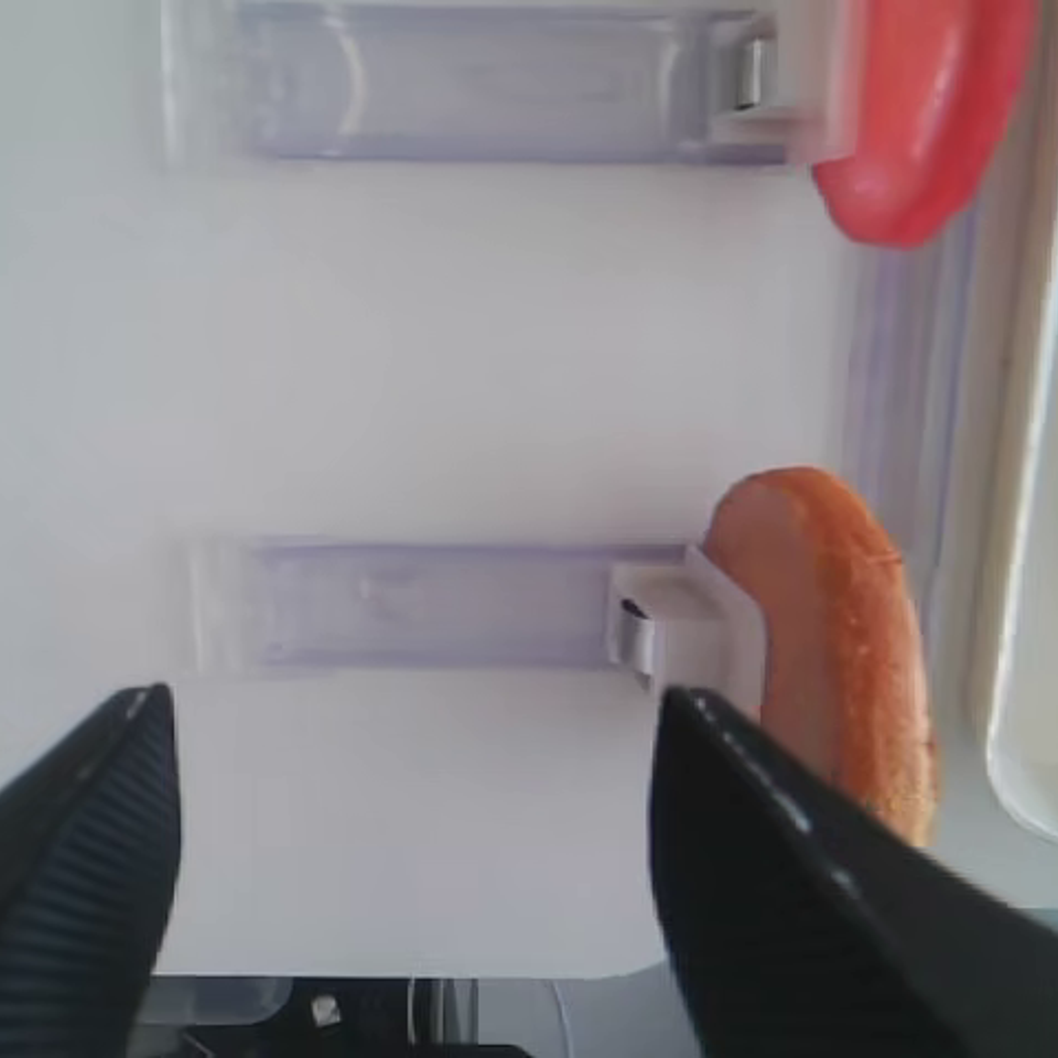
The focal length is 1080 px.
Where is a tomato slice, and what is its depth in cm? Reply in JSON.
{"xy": [948, 60], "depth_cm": 20.0}
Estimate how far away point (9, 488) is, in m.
0.274
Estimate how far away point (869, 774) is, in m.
0.190
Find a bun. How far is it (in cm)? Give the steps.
Location: (792, 534)
Endpoints: (764, 684), (917, 634)
Span in pixels = √((917 - 764)² + (684 - 634)²) = 161 px
Physical span ≈ 3.1 cm
Depth = focal length × physical span / span in pixels = 1080 × 3.1 / 161 = 20.8 cm
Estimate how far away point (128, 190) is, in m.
0.261
